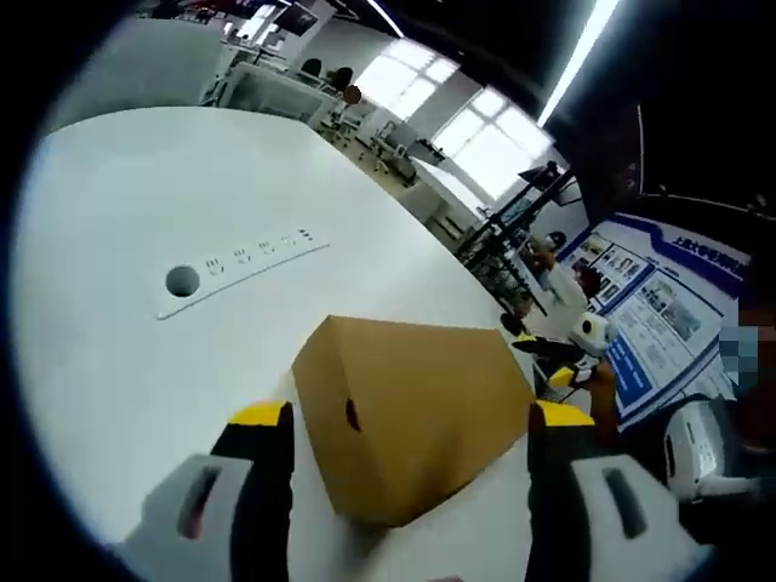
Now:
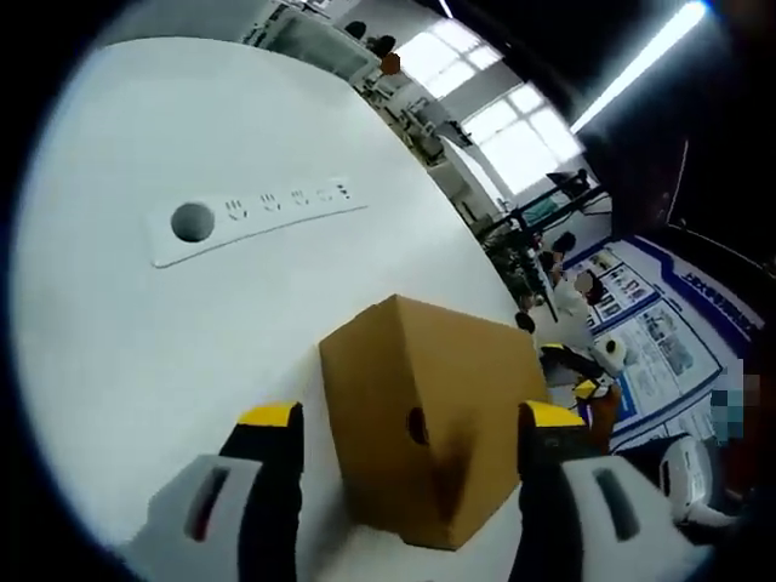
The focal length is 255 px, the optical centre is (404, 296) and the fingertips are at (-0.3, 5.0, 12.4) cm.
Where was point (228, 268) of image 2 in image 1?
[215, 313]
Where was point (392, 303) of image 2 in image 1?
[328, 324]
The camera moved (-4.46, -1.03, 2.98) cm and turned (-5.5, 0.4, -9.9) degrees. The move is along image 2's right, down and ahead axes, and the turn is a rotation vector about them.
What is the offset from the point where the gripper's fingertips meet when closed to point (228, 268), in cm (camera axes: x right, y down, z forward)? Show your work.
Same point in image 1: (215, 313)
Lens distortion: too large to triangulate
Depth ≈ 16.1 cm
Right of the camera ≈ -13.5 cm
Down from the camera ≈ -2.1 cm
From the fingertips = (right, down, depth) - fingertips = (-13.5, -2.1, 16.1) - (-0.3, 5.0, 12.4) = (-13.2, -7.1, 3.7) cm
Between the fingers? no
